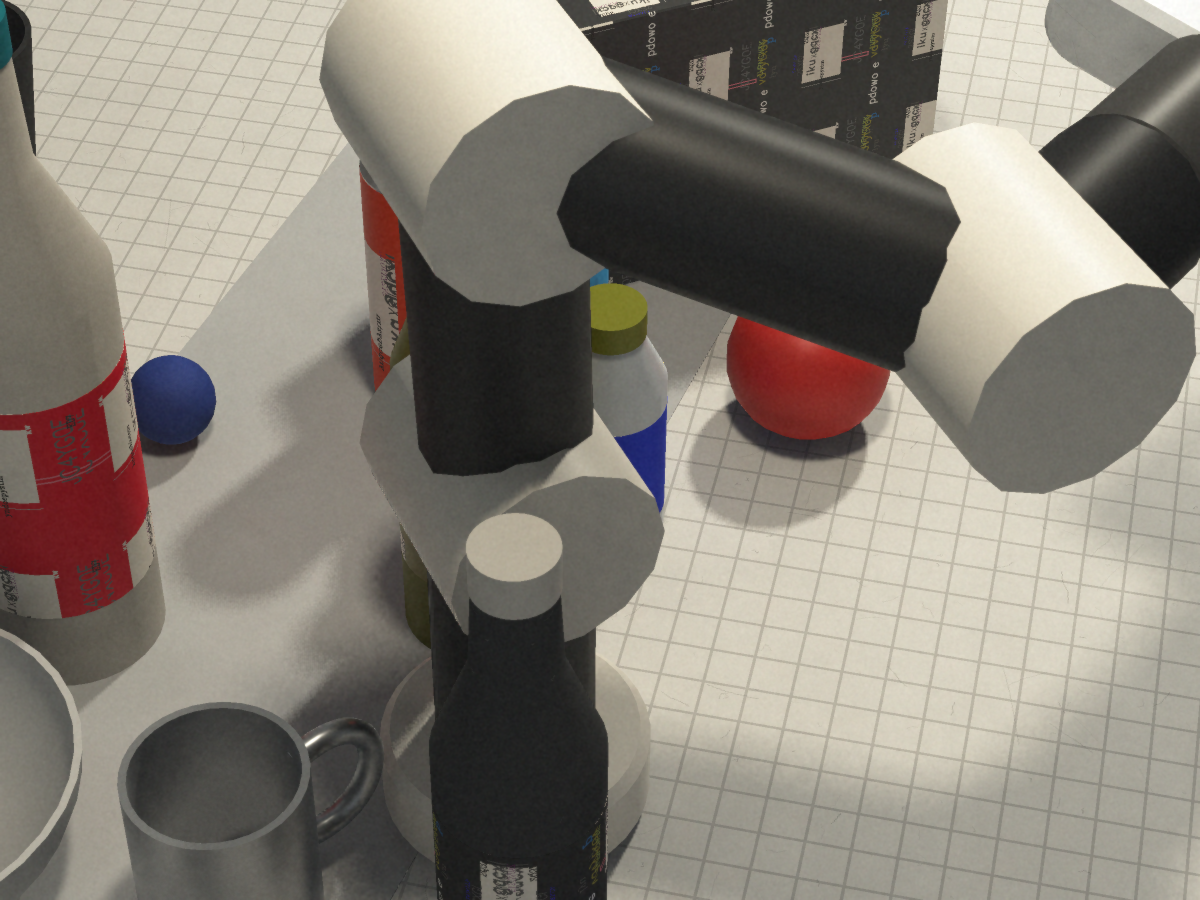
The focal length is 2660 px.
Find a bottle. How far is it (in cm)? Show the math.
Location: (518, 736)
Endpoints: (443, 706), (594, 706)
Apparent size = 594 - 443 = 151 px
True size ~ 4.9 cm
Depth = focal length * true size / apparent size = 2660 * 4.9 / 151 = 86.3 cm
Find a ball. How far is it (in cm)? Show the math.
Location: (172, 399)
Endpoints: (168, 355), (181, 442)
Apparent size = sqrt((181 - 168)**2 + (442 - 355)**2) = 88 px
True size ~ 3.9 cm
Depth = focal length * true size / apparent size = 2660 * 3.9 / 88 = 117.9 cm
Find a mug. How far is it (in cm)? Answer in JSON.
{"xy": [233, 796], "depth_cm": 100.6}
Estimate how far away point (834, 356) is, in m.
1.154
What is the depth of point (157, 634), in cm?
110.7
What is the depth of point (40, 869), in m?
0.969
